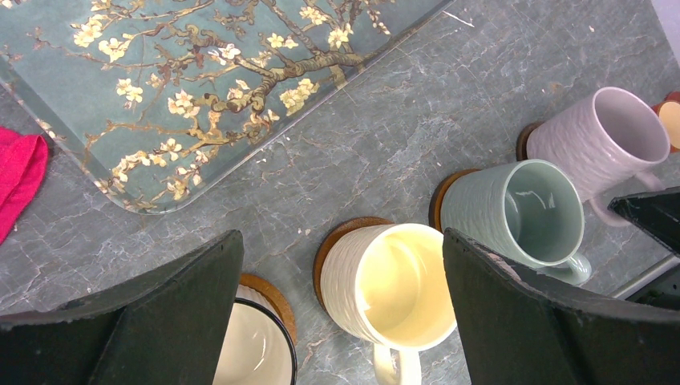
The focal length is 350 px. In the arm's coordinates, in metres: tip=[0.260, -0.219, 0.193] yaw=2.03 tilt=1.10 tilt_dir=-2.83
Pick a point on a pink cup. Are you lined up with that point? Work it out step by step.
Pink cup: at (603, 140)
Where the gripper would land, going straight down: (289, 250)
Gap right in the picture ~ 0.284 m
Gap up in the picture ~ 0.099 m
Picture right, in the arm's axes = (cos(yaw), sin(yaw)) = (cos(2.03), sin(2.03)) = (-0.443, 0.896)
Picture up, in the arm's axes = (-sin(yaw), cos(yaw)) = (-0.896, -0.443)
Move = gap right * picture right + gap up * picture up = 0.284 * (-0.443, 0.896) + 0.099 * (-0.896, -0.443) = (-0.215, 0.211) m
New position = tip + move = (0.260, -0.219) + (-0.215, 0.211) = (0.045, -0.008) m
Distance to move = sqrt((-0.215)**2 + 0.211**2) = 0.301 m
Lined up (within 0.02 m)? 0.301 >= 0.02, so no
